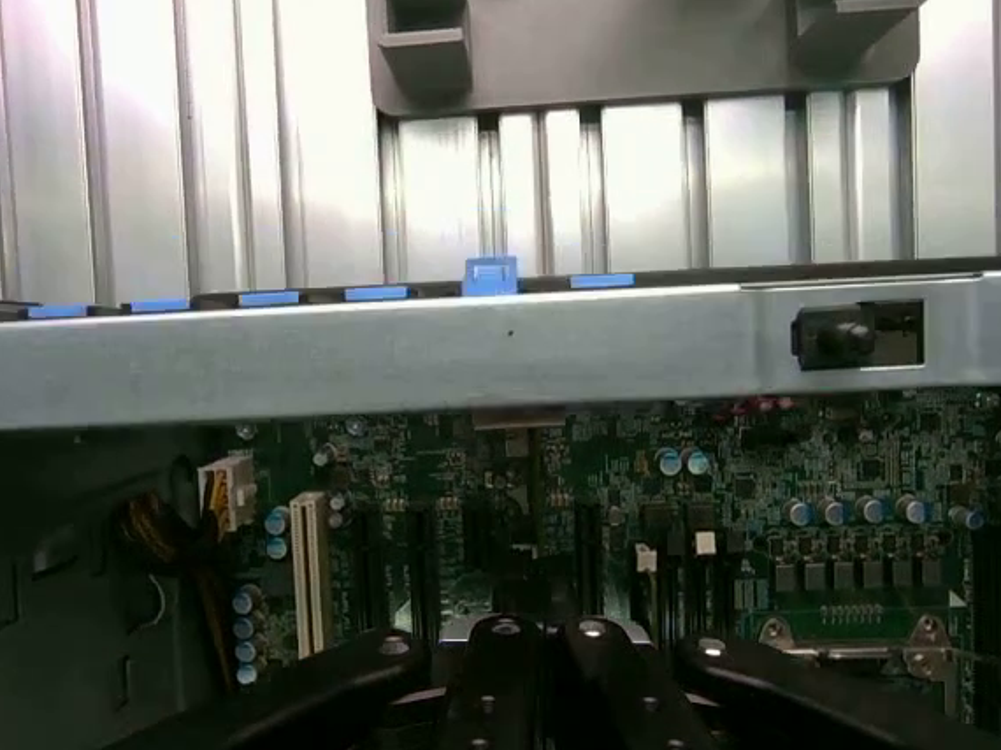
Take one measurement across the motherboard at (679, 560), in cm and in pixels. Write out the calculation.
Physical span ≈ 27.2 cm
Endpoints: (233, 569), (971, 555)
Span in the image = √((971 − 233)² + (569 − 555)²) = 738 px
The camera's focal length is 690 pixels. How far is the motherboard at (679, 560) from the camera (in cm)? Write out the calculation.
Distance = focal length × physical span / span in the image = 690 × 27.2 / 738 = 25.4 cm
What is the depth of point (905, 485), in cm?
24.8
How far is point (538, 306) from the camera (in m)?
0.103
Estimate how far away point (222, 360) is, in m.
0.105
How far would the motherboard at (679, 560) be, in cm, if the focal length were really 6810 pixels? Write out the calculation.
Distance = focal length × physical span / span in the image = 6810 × 27.2 / 738 = 251.0 cm
